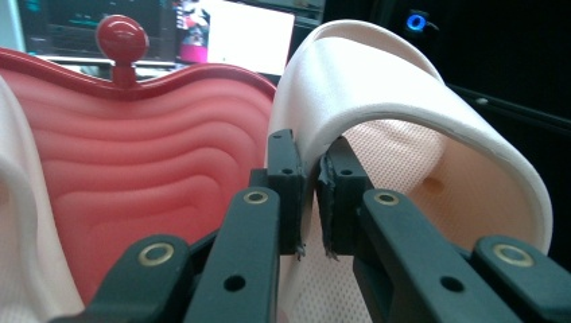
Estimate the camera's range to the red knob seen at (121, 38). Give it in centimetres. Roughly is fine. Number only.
20
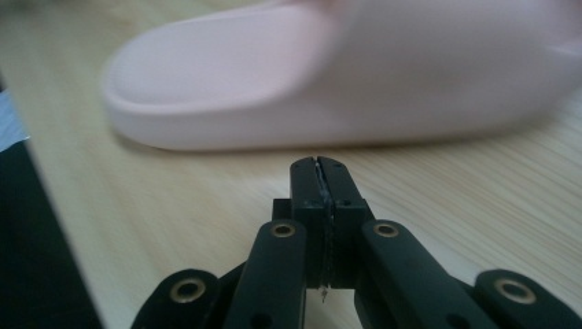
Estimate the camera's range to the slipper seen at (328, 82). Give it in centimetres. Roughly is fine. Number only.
12
